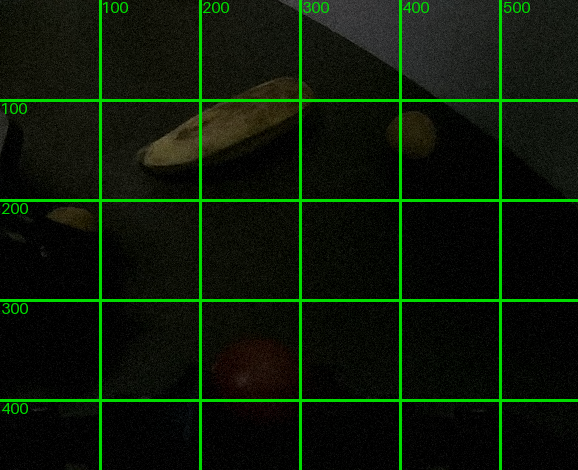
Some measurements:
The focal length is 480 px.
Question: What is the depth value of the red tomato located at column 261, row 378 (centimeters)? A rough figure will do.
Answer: about 13 cm

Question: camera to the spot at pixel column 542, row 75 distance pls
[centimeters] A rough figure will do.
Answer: about 24 cm

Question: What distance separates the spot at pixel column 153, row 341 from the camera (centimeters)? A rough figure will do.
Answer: about 18 cm

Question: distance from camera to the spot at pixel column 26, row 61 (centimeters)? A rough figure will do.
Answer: about 32 cm

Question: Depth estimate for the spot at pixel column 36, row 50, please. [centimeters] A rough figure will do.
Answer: about 34 cm

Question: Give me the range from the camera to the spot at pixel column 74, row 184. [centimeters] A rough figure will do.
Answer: about 23 cm

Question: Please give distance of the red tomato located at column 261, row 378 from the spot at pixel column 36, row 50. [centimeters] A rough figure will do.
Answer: about 34 cm

